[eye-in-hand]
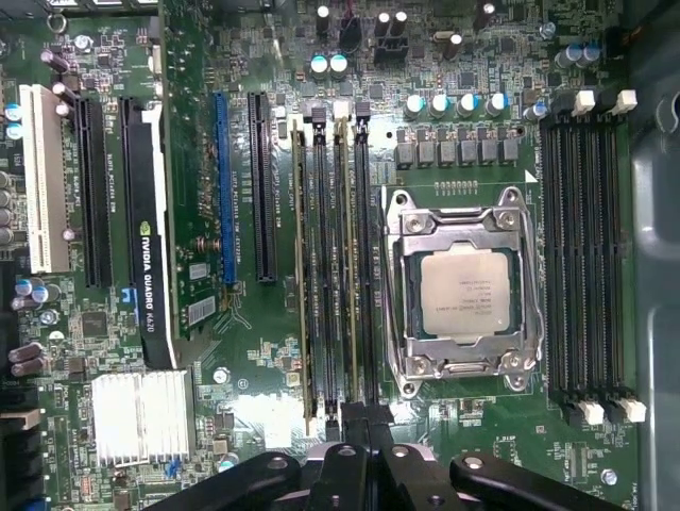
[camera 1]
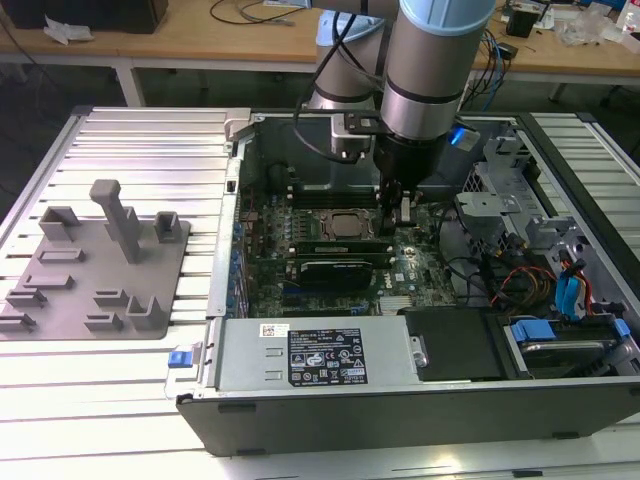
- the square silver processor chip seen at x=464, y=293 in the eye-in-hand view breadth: 4.4cm.
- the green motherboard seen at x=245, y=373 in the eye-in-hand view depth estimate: 20.9cm.
